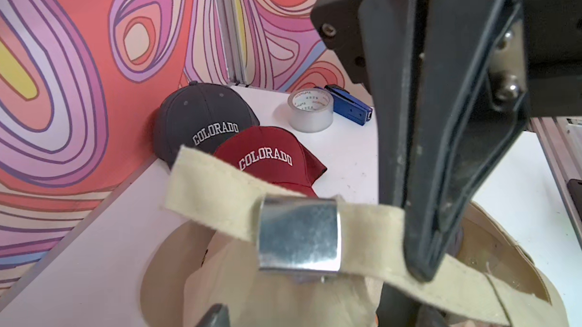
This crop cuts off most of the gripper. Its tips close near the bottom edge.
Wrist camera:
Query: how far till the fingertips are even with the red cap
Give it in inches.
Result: about 13.7 in
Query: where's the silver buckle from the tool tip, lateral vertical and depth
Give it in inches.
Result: left 0.2 in; up 1.1 in; forward 0.1 in
